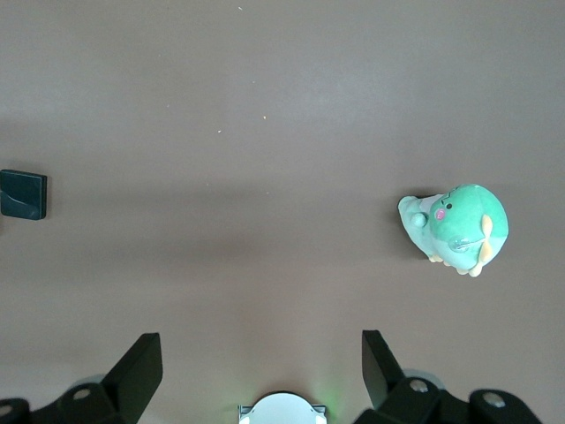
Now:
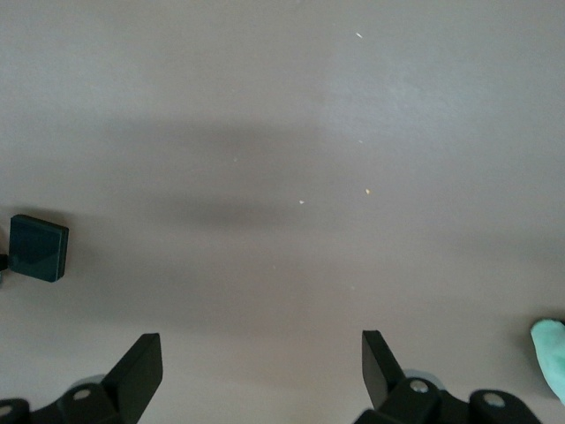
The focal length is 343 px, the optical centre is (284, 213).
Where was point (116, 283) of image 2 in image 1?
[89, 217]
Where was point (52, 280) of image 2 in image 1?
[37, 219]
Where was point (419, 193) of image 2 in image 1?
[300, 114]
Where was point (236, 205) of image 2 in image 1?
[172, 140]
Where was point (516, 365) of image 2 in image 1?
[396, 237]
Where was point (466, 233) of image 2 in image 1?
[339, 140]
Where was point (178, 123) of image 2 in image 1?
[123, 84]
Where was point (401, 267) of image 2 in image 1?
[298, 172]
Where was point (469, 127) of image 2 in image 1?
[324, 63]
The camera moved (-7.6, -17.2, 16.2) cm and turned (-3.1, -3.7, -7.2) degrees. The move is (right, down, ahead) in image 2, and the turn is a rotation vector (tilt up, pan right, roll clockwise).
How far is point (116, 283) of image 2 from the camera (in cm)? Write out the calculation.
Match in image 1: (89, 217)
Lens distortion: small
Without the rotation = (89, 217) rotated by (3.1, 3.7, 7.2) degrees = (119, 176)
Parallax in y = 176 - 283 = -107 px
Pixels from centre = 176 - 213 = -37 px
Depth = (focal length * move down - pixels from centre * move ahead) / parallax = (343 * (-17.2) - (-37) * 16.2) / (-107) = (-5899.6 - (-599.4)) / (-107) = -5300.2 / (-107) = 49.5 cm
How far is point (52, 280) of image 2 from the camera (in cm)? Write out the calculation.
Match in image 1: (37, 219)
Lens distortion: small
Without the rotation = (37, 219) rotated by (3.1, 3.7, 7.2) degrees = (71, 172)
Parallax in y = 172 - 280 = -108 px
Pixels from centre = 172 - 213 = -41 px
Depth = (focal length * move down - pixels from centre * move ahead) / parallax = (343 * (-17.2) - (-41) * 16.2) / (-108) = (-5899.6 - (-664.2)) / (-108) = -5235.4 / (-108) = 48.5 cm
